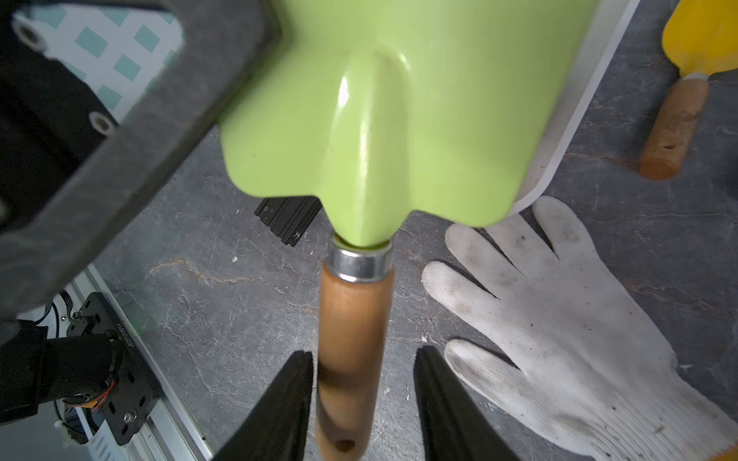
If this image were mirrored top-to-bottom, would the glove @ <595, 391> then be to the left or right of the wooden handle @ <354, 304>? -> Right.
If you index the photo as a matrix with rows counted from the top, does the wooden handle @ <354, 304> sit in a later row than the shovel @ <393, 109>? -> Yes.
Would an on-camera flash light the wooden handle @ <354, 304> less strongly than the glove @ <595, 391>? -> No.
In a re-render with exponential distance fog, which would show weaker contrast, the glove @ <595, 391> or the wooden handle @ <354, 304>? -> The glove.
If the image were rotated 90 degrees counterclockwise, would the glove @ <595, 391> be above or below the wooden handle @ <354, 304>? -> Above.
